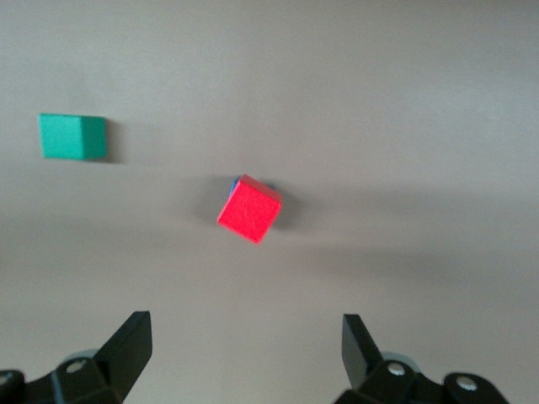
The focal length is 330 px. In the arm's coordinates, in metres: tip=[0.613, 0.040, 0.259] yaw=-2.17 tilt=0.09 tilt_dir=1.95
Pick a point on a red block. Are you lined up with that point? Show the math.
Red block: pixel (253, 205)
Where the gripper would land: (268, 226)
Offset right in the image ≈ -0.015 m
Offset up in the image ≈ 0.022 m
Image right, in the arm's axes = (cos(yaw), sin(yaw)) = (cos(-2.17), sin(-2.17)) = (-0.564, -0.826)
Image up, in the arm's axes = (-sin(yaw), cos(yaw)) = (0.826, -0.564)
Move = offset right × image right + offset up × image up = -0.015 × (-0.564, -0.826) + 0.022 × (0.826, -0.564) = (0.027, 0.000) m
Target = tip + move = (0.613, 0.040) + (0.027, 0.000) = (0.640, 0.040) m
Distance to move = √(0.027² + 0.000²) = 0.027 m
Lined up (within 0.02 m)? 0.027 ≥ 0.02, so no
